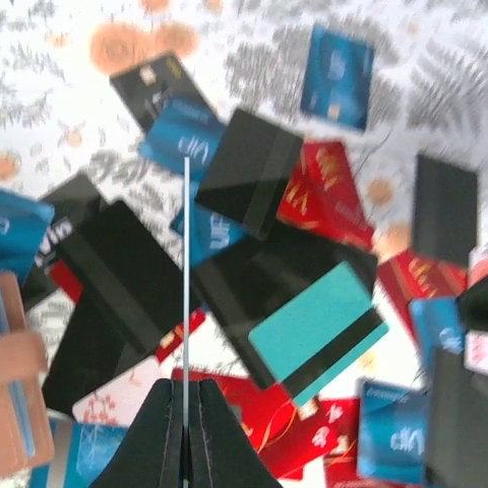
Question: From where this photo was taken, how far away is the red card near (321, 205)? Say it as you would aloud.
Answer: thirty centimetres

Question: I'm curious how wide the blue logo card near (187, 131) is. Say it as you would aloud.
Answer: five centimetres

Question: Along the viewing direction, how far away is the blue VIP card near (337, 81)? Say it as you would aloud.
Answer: thirty-four centimetres

